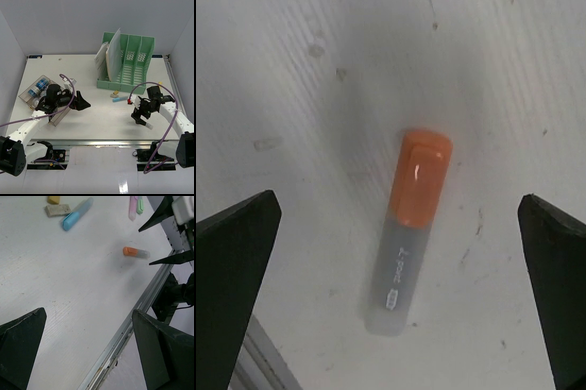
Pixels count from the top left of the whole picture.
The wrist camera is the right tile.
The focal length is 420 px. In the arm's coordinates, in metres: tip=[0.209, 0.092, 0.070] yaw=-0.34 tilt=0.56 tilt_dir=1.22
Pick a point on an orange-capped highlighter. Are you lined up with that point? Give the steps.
Orange-capped highlighter: pixel (410, 235)
Going straight down, the gripper lands at: (401, 157)
Error right in the image: about 0.004 m
Error up in the image: about -0.039 m
Image right, in the arm's axes = (cos(yaw), sin(yaw)) = (cos(-0.34), sin(-0.34)) = (0.943, -0.333)
Image up, in the arm's axes = (-sin(yaw), cos(yaw)) = (0.333, 0.943)
Move = error right * image right + error up * image up = 0.004 * (0.943, -0.333) + (-0.039) * (0.333, 0.943) = (-0.009, -0.038) m
Goal = tip + move = (0.209, 0.092) + (-0.009, -0.038) = (0.200, 0.054) m
Distance to move = sqrt((-0.009)^2 + (-0.038)^2) = 0.039 m
Lined up (within 0.02 m)? 0.039 >= 0.02, so no
